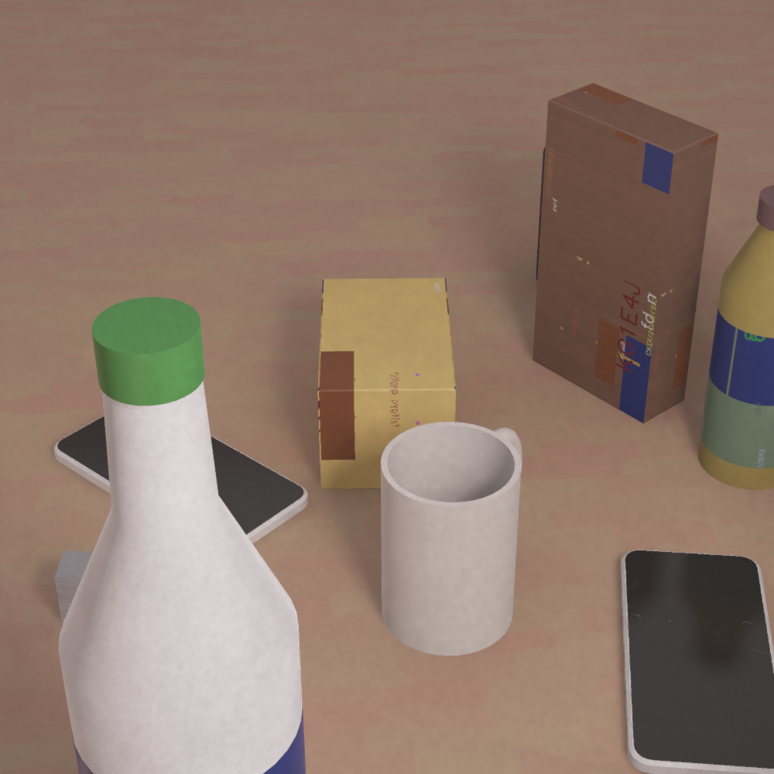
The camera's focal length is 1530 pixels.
<question>Find the real distance, not the image one, between the mug at <450, 542> and the phone at <696, 664>.</question>
<answer>Taking depth into account, the mug at <450, 542> and the phone at <696, 664> are 13.4 centimetres apart.</answer>
<question>Find the real distance, not the image one, between the box at <621, 248> and the surface at <191, 370>.</question>
<answer>Taking depth into account, the box at <621, 248> and the surface at <191, 370> are 48.0 centimetres apart.</answer>
<question>Find the real distance, not the image one, between the surface at <439, 364> and the surface at <611, 251>.</question>
<answer>Taking depth into account, the surface at <439, 364> and the surface at <611, 251> are 12.2 centimetres apart.</answer>
<question>Find the real distance, not the image one, between the surface at <750, 296> and the surface at <469, 417>.</question>
<answer>Taking depth into account, the surface at <750, 296> and the surface at <469, 417> are 19.3 centimetres apart.</answer>
<question>Find the real distance, not the image one, between the surface at <440, 699> and the surface at <240, 477>.</question>
<answer>Taking depth into account, the surface at <440, 699> and the surface at <240, 477> are 19.3 centimetres apart.</answer>
